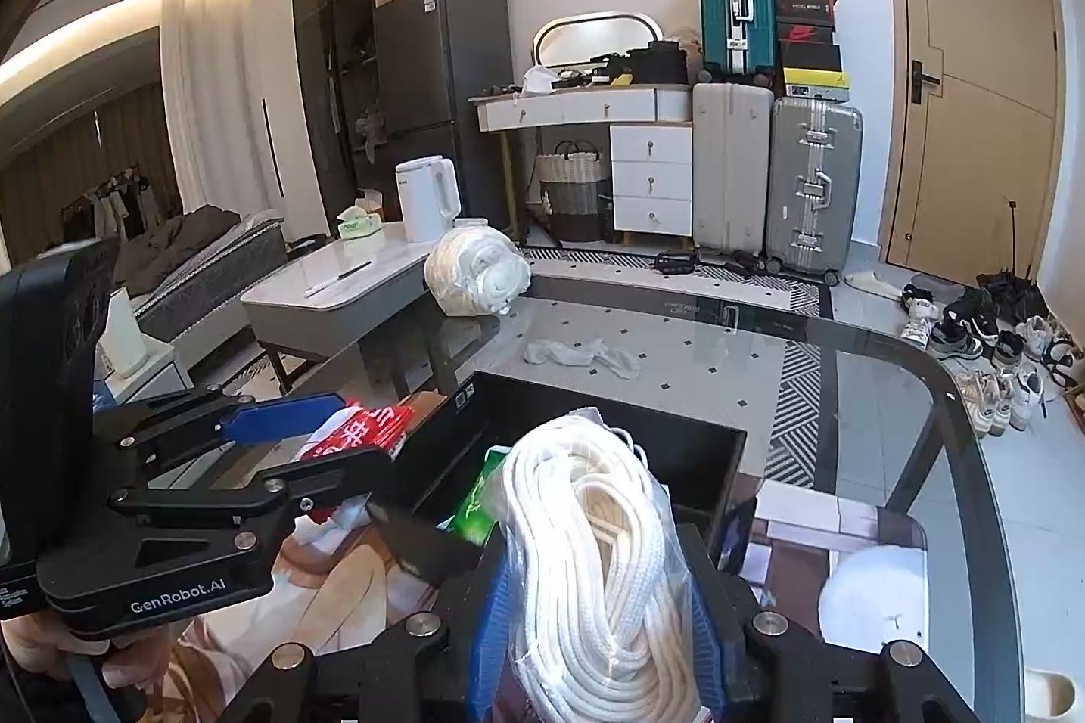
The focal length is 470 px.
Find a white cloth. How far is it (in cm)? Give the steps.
Position in the image: (541, 352)
Edge pixels: (527, 345), (640, 363)
Apparent span = sqrt((640 - 527)^2 + (363 - 345)^2) = 114 px
Physical span: about 12.2 cm
Depth = focal length * physical span / apparent span = 470 * 12.2 / 114 = 50.3 cm
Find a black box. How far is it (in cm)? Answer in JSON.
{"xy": [793, 55], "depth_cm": 121.3}
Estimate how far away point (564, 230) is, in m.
2.08
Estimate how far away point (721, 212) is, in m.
1.67
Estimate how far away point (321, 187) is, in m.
2.43
